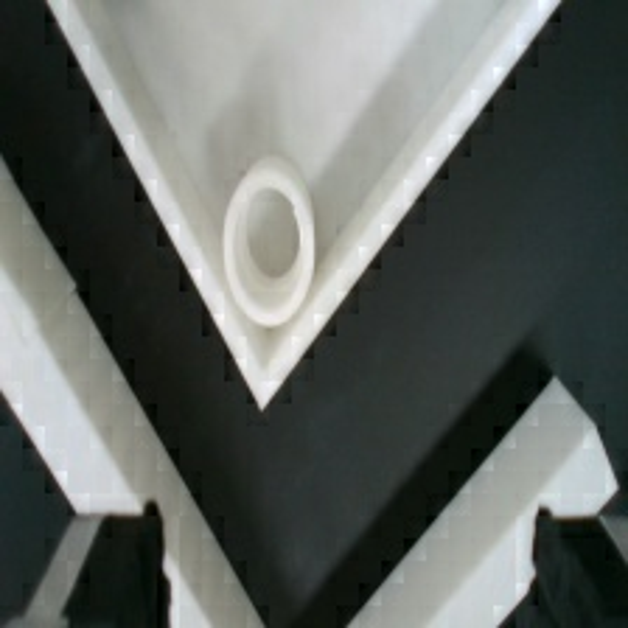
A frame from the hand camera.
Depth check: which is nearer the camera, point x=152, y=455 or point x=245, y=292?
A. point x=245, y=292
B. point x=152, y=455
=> A.
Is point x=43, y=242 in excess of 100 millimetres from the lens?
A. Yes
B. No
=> A.
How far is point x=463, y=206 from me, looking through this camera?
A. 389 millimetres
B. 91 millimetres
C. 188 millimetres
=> C.
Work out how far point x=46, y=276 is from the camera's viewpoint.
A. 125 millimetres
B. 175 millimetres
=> B.
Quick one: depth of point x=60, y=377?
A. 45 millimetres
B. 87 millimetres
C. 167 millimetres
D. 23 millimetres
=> C.
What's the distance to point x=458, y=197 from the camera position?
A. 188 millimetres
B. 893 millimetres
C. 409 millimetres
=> A.
